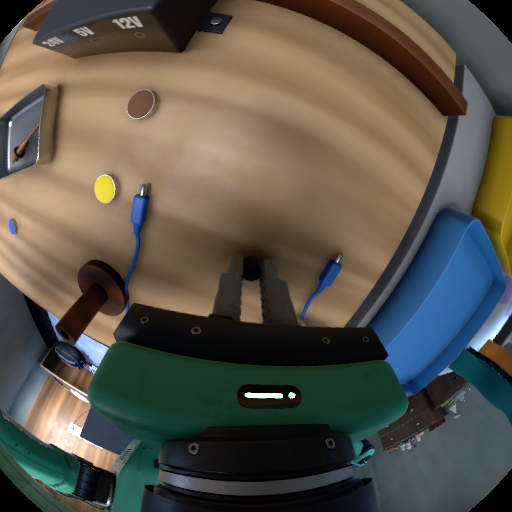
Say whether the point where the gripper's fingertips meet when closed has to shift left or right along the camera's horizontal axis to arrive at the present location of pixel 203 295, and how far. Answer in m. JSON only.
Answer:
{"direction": "left", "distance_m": 0.049}

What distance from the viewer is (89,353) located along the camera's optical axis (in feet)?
4.297

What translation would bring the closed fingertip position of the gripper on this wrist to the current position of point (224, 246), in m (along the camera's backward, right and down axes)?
(-0.007, -0.023, -0.018)

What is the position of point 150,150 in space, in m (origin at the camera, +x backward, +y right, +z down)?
(-0.131, -0.085, -0.085)

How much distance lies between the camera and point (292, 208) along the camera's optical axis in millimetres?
159

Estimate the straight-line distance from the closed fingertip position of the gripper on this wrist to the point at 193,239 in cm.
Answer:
5.6

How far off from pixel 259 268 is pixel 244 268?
0.46 inches

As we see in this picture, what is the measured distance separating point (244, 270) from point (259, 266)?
0.040 ft

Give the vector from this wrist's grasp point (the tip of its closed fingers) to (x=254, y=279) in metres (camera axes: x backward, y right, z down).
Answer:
(0.006, 0.003, 0.009)

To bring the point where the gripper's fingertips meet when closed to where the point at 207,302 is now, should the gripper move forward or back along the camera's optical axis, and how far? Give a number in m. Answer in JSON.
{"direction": "forward", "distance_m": 0.033}

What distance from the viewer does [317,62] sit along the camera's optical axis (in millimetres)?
102

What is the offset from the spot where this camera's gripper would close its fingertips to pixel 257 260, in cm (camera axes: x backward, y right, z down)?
(0.2, 0.5, -0.6)

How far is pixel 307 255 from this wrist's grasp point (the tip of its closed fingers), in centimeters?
5.3

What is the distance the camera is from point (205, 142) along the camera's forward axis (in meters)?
0.132

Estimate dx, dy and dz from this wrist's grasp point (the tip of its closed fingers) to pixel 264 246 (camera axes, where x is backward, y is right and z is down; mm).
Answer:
(-8, 11, -18)

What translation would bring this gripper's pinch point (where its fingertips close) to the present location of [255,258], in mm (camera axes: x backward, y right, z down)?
(1, 3, -8)

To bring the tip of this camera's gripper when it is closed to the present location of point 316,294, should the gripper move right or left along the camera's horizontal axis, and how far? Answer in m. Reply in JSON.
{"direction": "right", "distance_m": 0.063}

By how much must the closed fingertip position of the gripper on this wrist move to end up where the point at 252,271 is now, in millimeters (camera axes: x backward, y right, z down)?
(9, 1, 2)

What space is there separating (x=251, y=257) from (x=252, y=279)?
0.060ft

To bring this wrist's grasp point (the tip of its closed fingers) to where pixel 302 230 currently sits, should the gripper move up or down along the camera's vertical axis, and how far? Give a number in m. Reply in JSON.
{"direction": "up", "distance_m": 0.032}
